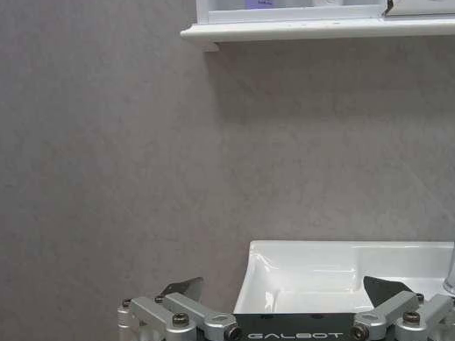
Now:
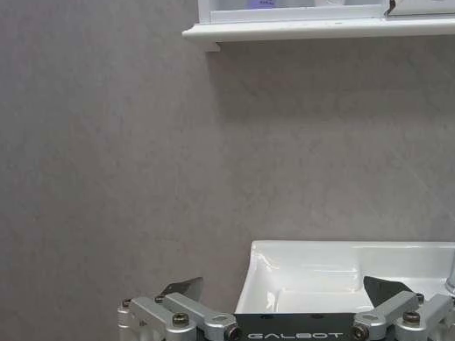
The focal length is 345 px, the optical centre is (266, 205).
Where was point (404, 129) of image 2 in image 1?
[402, 129]
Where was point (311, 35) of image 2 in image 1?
[309, 35]
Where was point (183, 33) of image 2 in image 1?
[181, 33]
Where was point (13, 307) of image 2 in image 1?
[12, 307]
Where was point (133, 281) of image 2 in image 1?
[132, 281]
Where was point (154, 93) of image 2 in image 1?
[153, 93]
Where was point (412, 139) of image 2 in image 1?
[410, 139]
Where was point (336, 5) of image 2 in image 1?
[334, 5]
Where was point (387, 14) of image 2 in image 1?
[384, 14]
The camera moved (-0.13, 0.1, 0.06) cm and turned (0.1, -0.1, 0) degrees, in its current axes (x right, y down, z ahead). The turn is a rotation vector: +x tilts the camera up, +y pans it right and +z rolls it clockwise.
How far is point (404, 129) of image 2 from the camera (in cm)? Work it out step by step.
Match in image 1: (402, 129)
Lens distortion: small
Without the rotation = (402, 129) rotated by (-0.1, 0.1, 0) degrees = (403, 130)
Disparity in x = 403 - 404 = -1 px, too small to triangulate
Depth: about 62.1 cm
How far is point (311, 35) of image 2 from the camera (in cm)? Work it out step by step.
Match in image 1: (309, 35)
Lens distortion: small
Without the rotation = (309, 35) rotated by (-0.1, 0.1, 0) degrees = (310, 36)
Disparity in x = 310 - 311 = -1 px, too small to triangulate
Depth: about 48.8 cm
